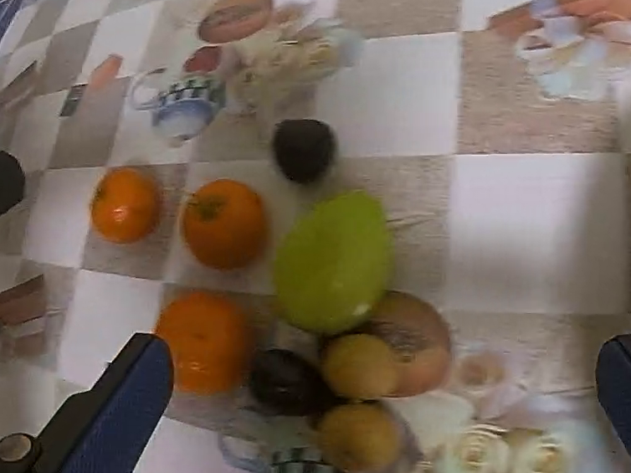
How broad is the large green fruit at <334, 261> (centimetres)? about 4.0 centimeters
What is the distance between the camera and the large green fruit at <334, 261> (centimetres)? about 16.4 centimeters
